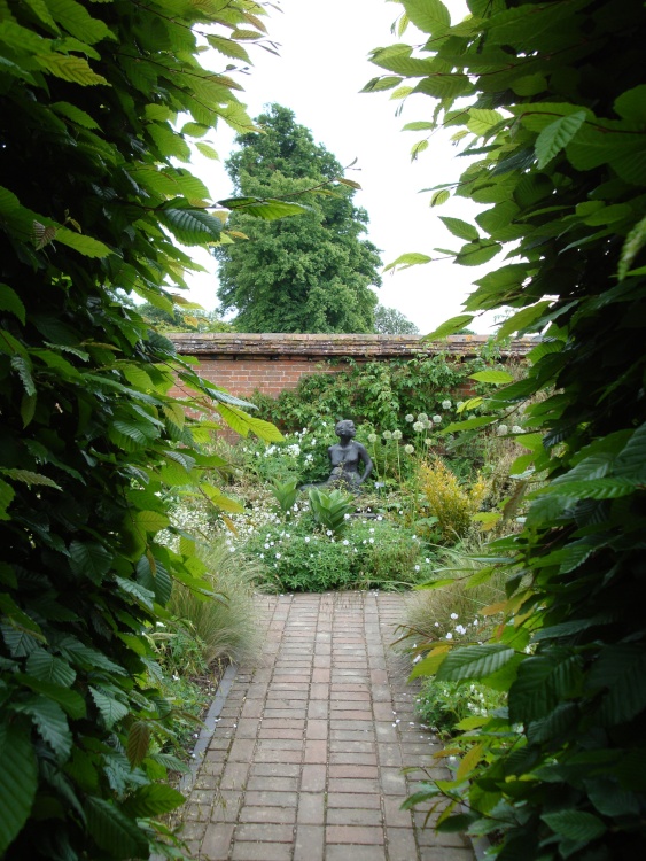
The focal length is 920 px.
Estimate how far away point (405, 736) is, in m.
3.894
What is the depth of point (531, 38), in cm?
258.5
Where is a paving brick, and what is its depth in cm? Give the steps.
Pixel: (264, 832)
Edge pixels: (235, 831), (293, 834)
Size in the image = sqrt((293 - 235)^2 + (834 - 831)^2) = 58 px
Physical size ≈ 21.5 cm
Distance from the camera = focal length * physical size / size in the image = 920 * 21.5 / 58 = 341.0 cm
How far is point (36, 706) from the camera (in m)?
2.496
